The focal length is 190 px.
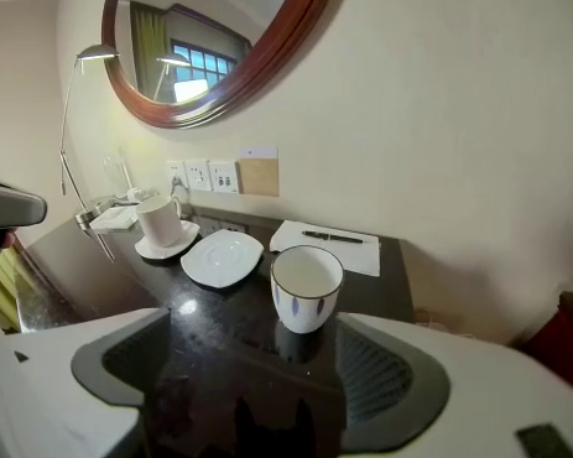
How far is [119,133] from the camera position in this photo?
19.93 inches

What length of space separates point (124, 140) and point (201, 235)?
1.887 feet

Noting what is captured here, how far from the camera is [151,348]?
55mm

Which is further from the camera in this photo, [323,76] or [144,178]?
[144,178]

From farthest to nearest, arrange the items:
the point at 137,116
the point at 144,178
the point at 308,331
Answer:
the point at 144,178 → the point at 137,116 → the point at 308,331

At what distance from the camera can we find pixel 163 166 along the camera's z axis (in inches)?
20.35

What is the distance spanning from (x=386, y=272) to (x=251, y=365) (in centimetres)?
25.6

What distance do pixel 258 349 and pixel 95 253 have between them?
471mm

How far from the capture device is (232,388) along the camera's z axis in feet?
0.541

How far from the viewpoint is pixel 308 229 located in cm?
41.2

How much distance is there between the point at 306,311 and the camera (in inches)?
6.85

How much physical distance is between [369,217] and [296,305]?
298 millimetres

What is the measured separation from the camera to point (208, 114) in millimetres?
362

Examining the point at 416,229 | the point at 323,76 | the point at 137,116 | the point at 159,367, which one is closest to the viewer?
the point at 159,367

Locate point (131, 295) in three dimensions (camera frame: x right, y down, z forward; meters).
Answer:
(-0.263, 0.121, 0.248)

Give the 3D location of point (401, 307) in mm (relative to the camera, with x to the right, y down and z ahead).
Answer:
(172, 115, 252)

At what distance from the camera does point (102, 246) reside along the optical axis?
348mm

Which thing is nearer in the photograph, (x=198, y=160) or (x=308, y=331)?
(x=308, y=331)

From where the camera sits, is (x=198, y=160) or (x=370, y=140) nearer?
(x=370, y=140)

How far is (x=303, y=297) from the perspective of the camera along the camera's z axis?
0.166 m

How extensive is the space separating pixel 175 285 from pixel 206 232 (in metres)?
0.168

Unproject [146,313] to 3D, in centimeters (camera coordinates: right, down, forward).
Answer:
(-6.0, 3.9, 6.4)

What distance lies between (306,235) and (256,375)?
0.887ft
